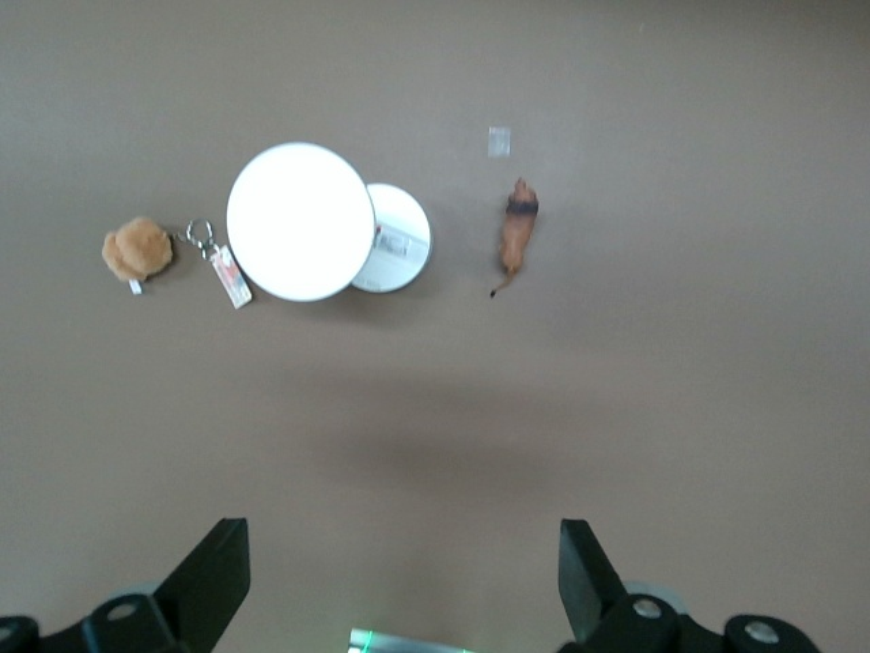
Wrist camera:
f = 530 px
A gripper closing on the tan plush seen at (137, 250) needs an opening of about 75 millimetres.
From where the picture was taken, the tan plush seen at (137, 250) is about 601 millimetres away.
